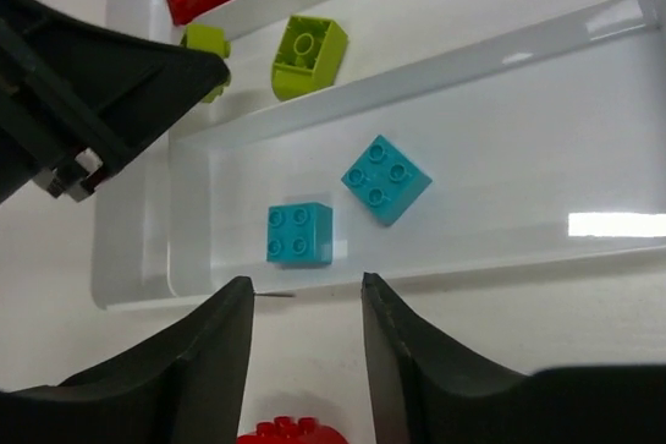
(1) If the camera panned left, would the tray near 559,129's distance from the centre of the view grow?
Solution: yes
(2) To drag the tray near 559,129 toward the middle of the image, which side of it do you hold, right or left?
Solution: left
